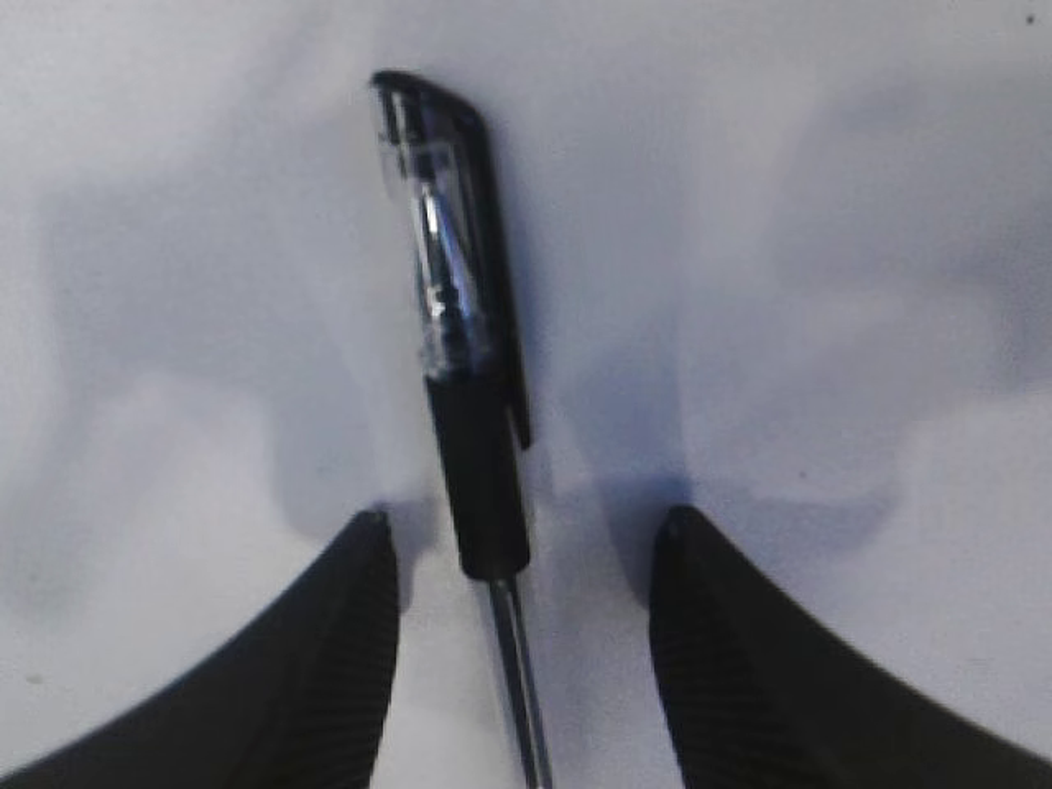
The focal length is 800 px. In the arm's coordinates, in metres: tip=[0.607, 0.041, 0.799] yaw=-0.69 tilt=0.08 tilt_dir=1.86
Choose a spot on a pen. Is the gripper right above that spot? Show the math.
Pen: at (433, 132)
Spot straight below the gripper: (521, 533)
Gap right in the image ≈ -0.012 m
Gap up in the image ≈ 0.058 m
Image right, in the arm's axes = (cos(yaw), sin(yaw)) = (cos(-0.69), sin(-0.69)) = (0.771, -0.637)
Image up, in the arm's axes = (-sin(yaw), cos(yaw)) = (0.637, 0.771)
Move = gap right × image right + gap up × image up = -0.012 × (0.771, -0.637) + 0.058 × (0.637, 0.771) = (0.028, 0.052) m
Goal = tip + move = (0.607, 0.041) + (0.028, 0.052) = (0.635, 0.093) m
Length of the move = √(0.028² + 0.052²) = 0.059 m
Lined up (within 0.02 m)? 0.059 ≥ 0.02, so no
